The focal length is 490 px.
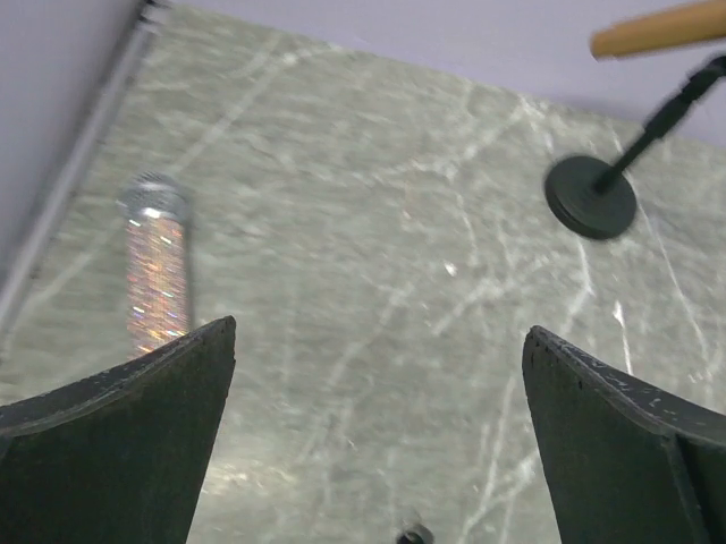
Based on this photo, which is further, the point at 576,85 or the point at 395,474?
the point at 576,85

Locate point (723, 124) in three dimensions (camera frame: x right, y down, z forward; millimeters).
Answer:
(469, -193, 600)

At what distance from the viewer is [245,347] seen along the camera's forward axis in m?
0.388

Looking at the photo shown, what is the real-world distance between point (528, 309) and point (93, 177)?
1.321 ft

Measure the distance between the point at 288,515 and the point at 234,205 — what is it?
0.846 ft

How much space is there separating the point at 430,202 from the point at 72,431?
43.6cm

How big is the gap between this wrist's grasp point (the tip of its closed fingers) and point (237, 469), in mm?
249

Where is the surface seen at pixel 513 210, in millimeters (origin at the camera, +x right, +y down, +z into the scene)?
(159, -65, 505)

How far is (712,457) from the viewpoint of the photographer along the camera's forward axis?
57 mm

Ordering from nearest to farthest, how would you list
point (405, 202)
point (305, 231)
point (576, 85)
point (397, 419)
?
point (397, 419), point (305, 231), point (405, 202), point (576, 85)

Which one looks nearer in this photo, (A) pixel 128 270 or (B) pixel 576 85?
(A) pixel 128 270

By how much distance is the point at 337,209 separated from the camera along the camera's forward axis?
0.464 metres

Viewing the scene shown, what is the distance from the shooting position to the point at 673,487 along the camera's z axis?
0.212 ft

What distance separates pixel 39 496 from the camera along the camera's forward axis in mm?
72

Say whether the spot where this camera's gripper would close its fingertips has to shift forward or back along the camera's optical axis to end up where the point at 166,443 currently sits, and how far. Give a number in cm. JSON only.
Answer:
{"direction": "back", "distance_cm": 4.1}

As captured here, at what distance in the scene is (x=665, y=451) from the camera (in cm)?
6.7

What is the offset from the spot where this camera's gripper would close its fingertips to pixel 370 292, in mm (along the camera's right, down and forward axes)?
(2, 0, 281)

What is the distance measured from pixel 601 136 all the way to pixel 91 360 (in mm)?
588

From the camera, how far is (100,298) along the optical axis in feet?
1.268

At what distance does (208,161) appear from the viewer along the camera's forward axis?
462 mm

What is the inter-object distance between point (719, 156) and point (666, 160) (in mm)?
95

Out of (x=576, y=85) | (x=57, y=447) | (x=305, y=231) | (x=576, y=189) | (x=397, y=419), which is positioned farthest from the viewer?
(x=576, y=85)

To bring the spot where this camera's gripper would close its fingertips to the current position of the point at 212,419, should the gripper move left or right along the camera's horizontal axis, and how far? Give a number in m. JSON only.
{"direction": "left", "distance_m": 0.045}

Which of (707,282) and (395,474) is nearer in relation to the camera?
(395,474)

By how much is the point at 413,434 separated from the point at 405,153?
284 millimetres

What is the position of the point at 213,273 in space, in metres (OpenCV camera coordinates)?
(-0.121, 0.001, 0.411)

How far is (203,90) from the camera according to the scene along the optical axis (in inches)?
19.69
